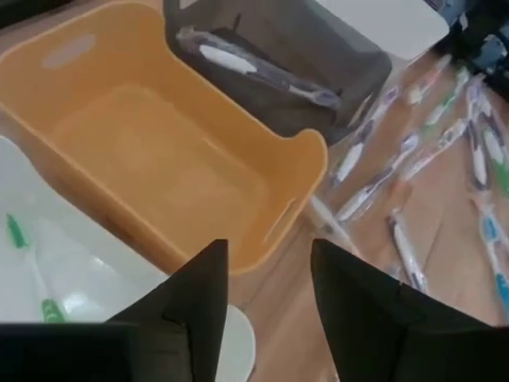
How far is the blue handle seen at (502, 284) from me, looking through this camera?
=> 0.351 m.
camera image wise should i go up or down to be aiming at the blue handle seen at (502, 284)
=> Down.
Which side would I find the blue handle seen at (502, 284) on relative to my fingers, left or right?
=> Right.
